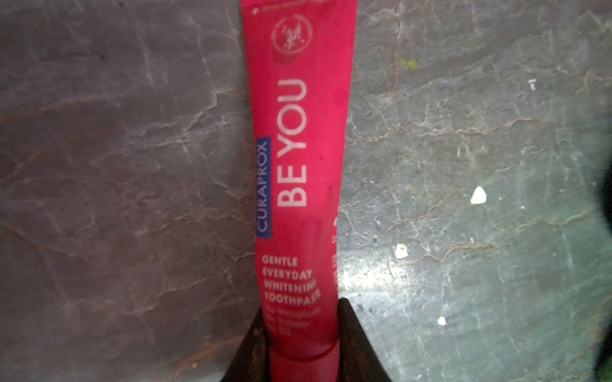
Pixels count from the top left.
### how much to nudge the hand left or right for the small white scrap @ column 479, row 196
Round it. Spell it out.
Right by nine centimetres.

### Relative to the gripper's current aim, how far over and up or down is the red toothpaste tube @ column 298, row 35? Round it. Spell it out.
Left by zero centimetres and up by ten centimetres.

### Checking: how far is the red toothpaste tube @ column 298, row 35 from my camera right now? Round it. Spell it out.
Seven centimetres.

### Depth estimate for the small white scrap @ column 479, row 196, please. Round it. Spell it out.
Eleven centimetres.

